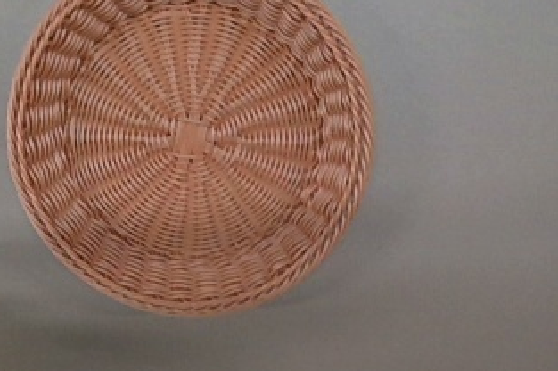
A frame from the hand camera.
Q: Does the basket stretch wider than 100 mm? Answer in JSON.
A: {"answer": true}
